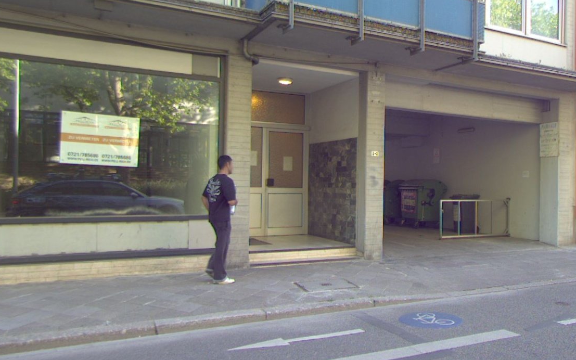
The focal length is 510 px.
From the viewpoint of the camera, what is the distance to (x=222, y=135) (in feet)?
27.3

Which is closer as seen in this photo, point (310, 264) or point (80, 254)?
point (80, 254)

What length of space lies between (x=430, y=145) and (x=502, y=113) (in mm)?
4590

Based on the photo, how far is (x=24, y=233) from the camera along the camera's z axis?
24.6 ft

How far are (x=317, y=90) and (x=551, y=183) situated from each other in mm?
5912

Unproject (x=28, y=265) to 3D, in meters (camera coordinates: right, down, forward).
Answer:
(-3.44, 1.10, 7.50)

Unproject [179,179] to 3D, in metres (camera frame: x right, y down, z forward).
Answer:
(-2.25, -0.01, 11.37)

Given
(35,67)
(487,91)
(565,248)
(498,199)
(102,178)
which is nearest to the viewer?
(35,67)

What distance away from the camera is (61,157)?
25.2 feet

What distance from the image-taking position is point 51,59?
7620 millimetres

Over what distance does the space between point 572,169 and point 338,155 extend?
6021mm

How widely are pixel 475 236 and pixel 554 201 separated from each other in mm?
2013

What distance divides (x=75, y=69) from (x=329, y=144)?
4677 millimetres

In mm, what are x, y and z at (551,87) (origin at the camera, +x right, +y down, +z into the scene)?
(6129, -2079, 11204)

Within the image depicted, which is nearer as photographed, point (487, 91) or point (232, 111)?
point (232, 111)

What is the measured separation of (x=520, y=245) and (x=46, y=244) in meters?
8.97

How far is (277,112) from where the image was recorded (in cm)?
1136

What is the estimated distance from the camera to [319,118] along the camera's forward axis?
11.0m

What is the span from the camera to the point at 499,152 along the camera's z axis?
13150 mm

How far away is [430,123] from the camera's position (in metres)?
16.0

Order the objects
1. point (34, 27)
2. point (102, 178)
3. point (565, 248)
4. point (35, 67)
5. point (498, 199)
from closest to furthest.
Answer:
point (34, 27), point (35, 67), point (565, 248), point (498, 199), point (102, 178)

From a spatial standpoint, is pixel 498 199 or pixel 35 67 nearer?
pixel 35 67

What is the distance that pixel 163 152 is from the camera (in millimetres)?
13338
